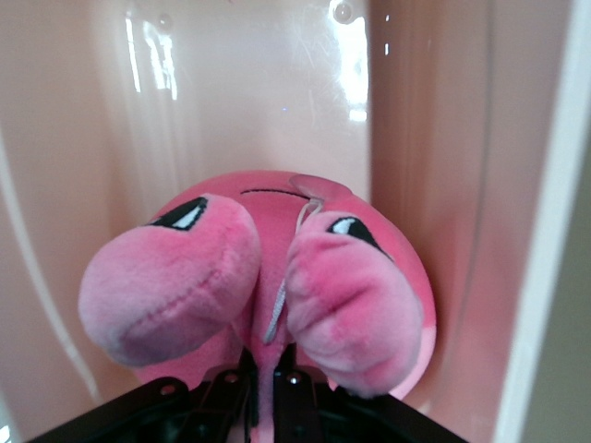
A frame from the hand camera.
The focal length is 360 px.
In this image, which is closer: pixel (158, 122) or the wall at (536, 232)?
It looks like the wall at (536, 232) is nearer.
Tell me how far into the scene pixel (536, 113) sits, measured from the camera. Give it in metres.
The depth is 0.136 metres.
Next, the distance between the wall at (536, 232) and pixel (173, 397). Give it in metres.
Around 0.141 metres, point to point.
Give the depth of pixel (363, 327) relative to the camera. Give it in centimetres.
About 9.7 centimetres from the camera.
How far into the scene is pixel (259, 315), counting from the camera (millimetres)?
I'd estimate 132 millimetres.
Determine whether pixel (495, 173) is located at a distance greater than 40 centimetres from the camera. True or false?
False.
